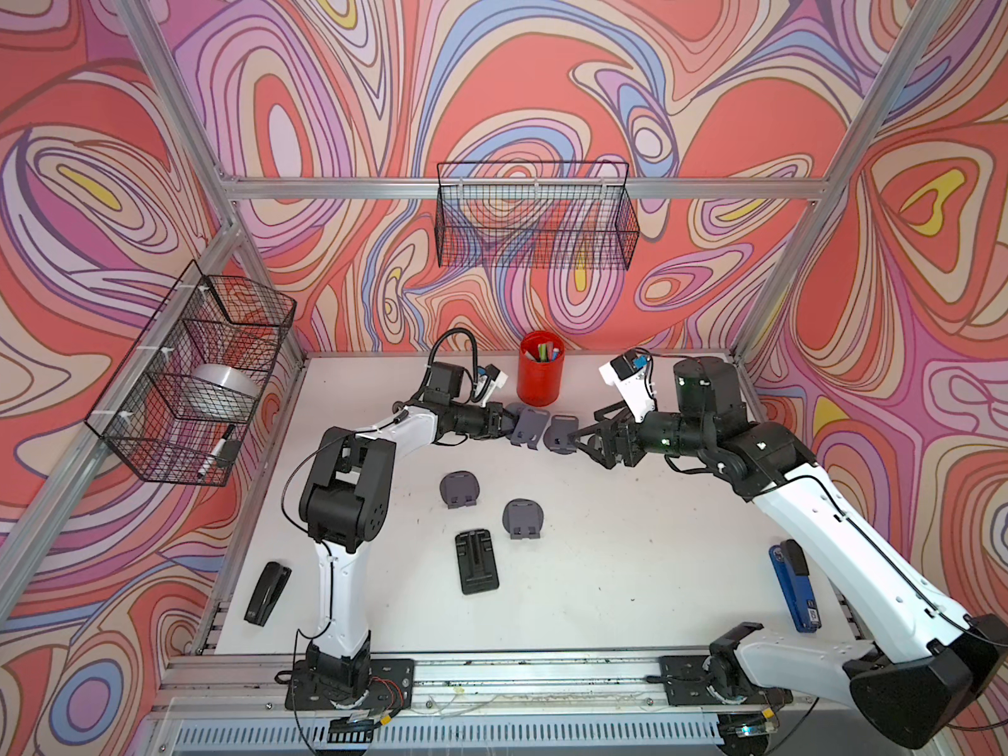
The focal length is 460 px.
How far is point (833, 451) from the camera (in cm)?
92.9
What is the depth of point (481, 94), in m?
0.810
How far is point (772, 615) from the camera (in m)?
0.825
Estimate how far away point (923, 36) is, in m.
0.717
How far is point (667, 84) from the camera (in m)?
0.804
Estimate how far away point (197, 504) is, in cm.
85.8
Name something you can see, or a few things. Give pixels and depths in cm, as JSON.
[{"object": "black stapler", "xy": [259, 612], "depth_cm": 79.6}, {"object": "silver tape roll", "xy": [225, 393], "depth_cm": 71.0}, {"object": "black rectangular phone holder", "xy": [474, 549], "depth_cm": 87.1}]
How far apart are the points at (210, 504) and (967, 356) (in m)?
1.270
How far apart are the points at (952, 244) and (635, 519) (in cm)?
66.3
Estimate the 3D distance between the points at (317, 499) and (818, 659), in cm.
60.8
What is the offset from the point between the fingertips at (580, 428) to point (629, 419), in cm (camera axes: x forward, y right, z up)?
-9.0, 5.0, 1.8
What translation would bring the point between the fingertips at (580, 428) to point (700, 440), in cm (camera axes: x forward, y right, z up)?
-13.7, 12.3, -0.5
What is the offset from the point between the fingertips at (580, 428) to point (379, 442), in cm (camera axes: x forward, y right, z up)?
-12.7, -27.4, -0.9
